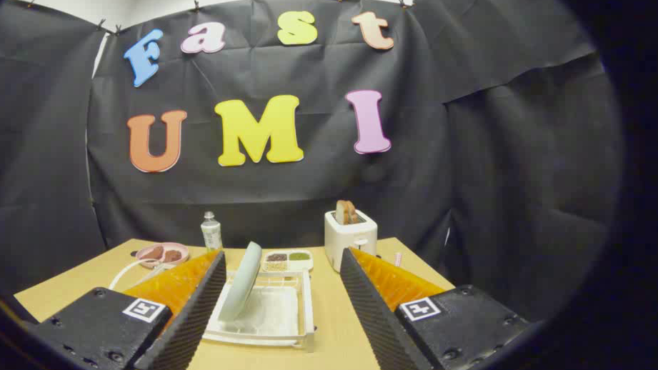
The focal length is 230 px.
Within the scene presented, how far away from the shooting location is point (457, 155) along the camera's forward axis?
0.95m

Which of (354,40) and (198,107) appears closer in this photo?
(198,107)

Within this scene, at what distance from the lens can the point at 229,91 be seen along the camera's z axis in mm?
820

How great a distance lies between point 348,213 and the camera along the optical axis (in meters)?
0.70

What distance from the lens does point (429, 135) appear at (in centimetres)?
98.1

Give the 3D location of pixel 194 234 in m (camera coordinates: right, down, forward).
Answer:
(-0.558, 0.260, 0.844)

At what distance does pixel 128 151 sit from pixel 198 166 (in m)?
0.38

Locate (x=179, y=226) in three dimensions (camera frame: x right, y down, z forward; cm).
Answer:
(-62.5, 22.1, 82.4)

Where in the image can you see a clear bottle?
(211, 231)

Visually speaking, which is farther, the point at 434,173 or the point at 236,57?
the point at 434,173

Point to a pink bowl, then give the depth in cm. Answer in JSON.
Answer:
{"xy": [165, 248], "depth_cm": 65.0}

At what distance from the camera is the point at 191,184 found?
82.6 cm

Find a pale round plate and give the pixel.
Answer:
(242, 283)

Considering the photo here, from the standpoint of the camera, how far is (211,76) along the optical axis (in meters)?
0.79

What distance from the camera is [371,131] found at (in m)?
0.95

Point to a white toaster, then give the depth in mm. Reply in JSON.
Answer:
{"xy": [350, 238], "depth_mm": 613}

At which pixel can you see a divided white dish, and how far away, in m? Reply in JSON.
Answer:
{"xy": [288, 260], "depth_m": 0.698}

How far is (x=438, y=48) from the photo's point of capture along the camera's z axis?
2.819 feet

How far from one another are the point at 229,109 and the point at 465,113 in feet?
3.36

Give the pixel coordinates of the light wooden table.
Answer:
(336, 358)

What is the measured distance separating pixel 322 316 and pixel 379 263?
418mm

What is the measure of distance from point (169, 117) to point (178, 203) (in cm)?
43.3
